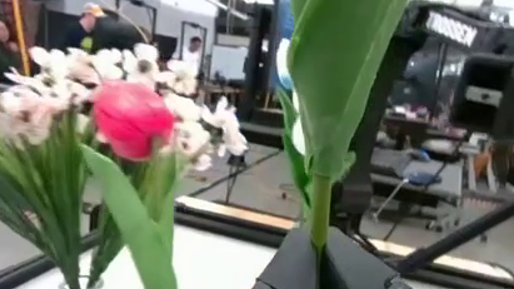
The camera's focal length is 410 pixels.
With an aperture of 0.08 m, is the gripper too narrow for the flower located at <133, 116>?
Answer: No
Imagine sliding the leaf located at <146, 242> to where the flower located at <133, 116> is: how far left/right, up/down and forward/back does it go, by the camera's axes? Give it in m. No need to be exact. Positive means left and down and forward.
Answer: +0.00, -0.06, -0.02
